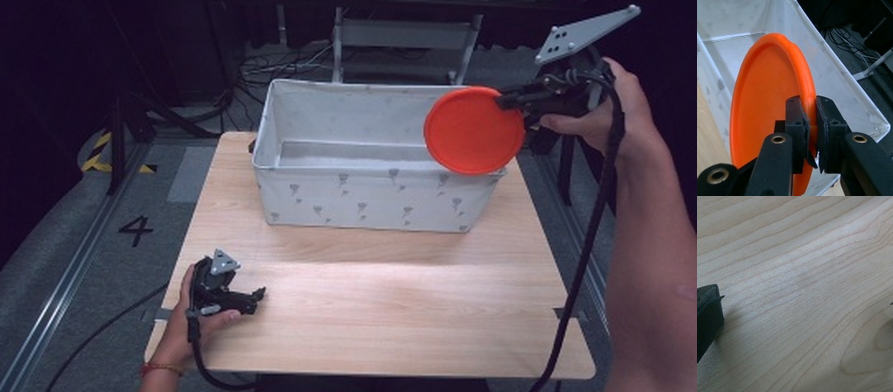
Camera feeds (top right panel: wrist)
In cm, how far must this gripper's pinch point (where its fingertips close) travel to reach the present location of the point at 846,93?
35.2

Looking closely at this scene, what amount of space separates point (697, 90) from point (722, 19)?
0.21 meters

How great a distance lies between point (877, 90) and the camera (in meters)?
1.80

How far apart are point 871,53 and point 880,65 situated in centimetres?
18.6

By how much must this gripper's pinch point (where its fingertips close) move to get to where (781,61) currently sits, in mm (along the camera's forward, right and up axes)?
(67, -22, 43)

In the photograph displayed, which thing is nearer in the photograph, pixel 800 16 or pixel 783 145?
pixel 783 145

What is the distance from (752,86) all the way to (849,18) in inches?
84.21

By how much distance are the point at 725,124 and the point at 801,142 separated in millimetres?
278

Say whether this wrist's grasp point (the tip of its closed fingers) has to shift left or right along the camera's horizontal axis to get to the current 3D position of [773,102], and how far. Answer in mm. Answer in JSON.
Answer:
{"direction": "left", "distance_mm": 32}

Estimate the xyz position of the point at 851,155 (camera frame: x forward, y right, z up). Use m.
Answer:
(0.065, 0.021, -0.021)

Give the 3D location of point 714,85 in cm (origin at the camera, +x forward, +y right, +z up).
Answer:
(29.7, -13.5, 2.1)

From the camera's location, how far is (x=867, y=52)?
206.2cm

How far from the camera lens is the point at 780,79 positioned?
18.4 centimetres

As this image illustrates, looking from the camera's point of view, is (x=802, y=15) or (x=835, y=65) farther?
(x=802, y=15)

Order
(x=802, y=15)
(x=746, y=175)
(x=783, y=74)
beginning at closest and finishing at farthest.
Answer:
1. (x=746, y=175)
2. (x=783, y=74)
3. (x=802, y=15)

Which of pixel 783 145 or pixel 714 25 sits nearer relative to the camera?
pixel 783 145

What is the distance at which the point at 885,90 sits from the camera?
1.84 metres

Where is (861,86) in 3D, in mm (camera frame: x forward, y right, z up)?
(1755, 657, 117)

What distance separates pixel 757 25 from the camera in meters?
0.58

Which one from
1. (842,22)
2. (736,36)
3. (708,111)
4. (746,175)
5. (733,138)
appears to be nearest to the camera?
(746,175)

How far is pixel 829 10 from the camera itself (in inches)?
66.21

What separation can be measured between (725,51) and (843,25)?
75.92 inches

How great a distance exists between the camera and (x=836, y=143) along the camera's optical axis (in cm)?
7.9

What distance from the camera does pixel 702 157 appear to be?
1.260 ft

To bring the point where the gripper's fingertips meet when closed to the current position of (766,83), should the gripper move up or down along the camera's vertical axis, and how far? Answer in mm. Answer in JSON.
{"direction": "up", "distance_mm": 23}

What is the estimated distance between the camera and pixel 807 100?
109 millimetres

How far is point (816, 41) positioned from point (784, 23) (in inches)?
5.81
